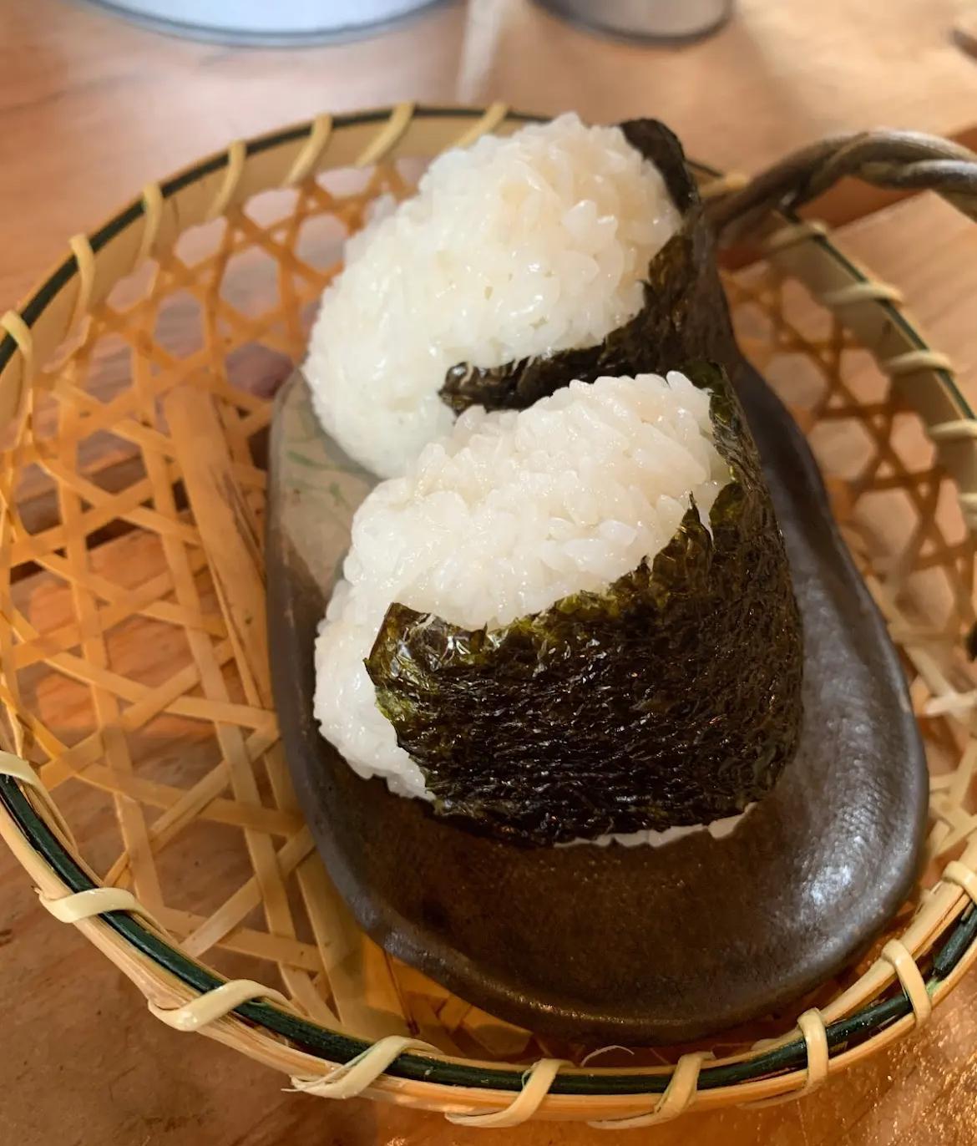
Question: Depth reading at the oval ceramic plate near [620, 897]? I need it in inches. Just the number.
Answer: 10.6

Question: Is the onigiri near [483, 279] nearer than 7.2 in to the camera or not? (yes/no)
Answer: no

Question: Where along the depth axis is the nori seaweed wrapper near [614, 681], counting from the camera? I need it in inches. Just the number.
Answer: 9.5

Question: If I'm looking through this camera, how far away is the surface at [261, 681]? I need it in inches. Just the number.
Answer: 11.7

